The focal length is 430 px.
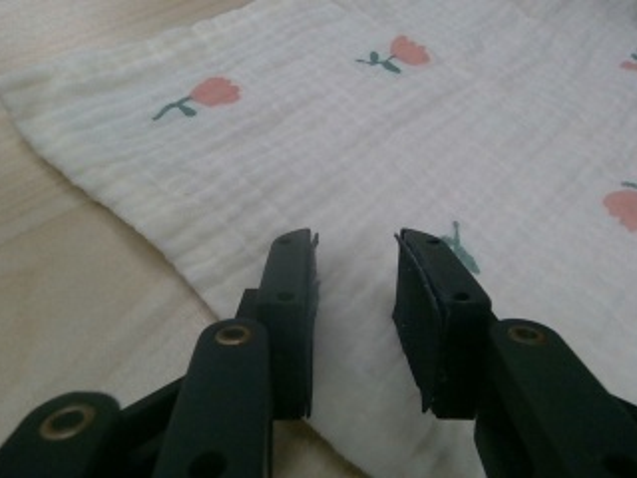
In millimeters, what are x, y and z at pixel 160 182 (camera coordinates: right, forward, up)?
(-46, 124, 16)

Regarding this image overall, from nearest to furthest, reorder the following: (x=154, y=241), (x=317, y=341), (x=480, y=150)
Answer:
1. (x=317, y=341)
2. (x=154, y=241)
3. (x=480, y=150)

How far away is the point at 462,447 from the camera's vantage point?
0.283 feet

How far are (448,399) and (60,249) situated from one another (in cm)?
10.0

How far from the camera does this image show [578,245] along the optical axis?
4.95 inches

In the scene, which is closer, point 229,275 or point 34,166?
point 229,275

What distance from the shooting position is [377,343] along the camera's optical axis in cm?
9.4

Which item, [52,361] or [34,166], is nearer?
[52,361]

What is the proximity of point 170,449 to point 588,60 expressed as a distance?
22.6cm

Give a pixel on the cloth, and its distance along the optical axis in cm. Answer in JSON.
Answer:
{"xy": [448, 128], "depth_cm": 15.5}

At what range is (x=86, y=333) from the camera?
0.102 metres

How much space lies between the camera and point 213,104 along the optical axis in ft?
0.473

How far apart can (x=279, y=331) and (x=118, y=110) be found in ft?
0.339

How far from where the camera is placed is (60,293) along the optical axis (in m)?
0.106

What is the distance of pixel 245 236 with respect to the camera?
0.343ft

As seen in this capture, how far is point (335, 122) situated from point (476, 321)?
0.097m

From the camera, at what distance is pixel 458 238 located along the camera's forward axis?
11.8 cm

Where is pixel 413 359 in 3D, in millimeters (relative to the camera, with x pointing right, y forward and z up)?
(19, 86, -24)
